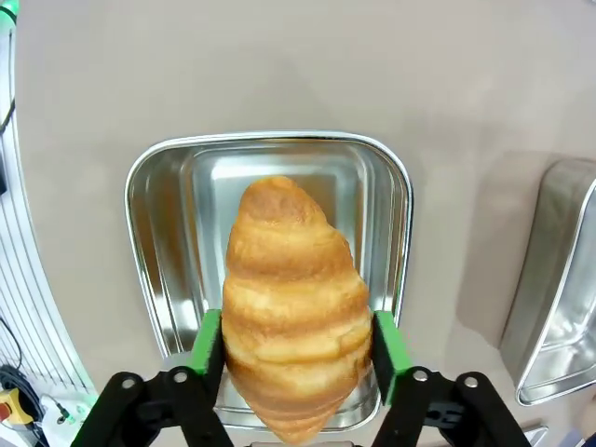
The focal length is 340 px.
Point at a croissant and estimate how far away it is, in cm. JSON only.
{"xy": [295, 307], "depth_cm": 10.9}
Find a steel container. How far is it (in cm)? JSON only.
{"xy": [149, 232], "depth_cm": 15.9}
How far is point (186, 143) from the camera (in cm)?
13.1
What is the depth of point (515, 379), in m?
0.19
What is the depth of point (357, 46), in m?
0.16
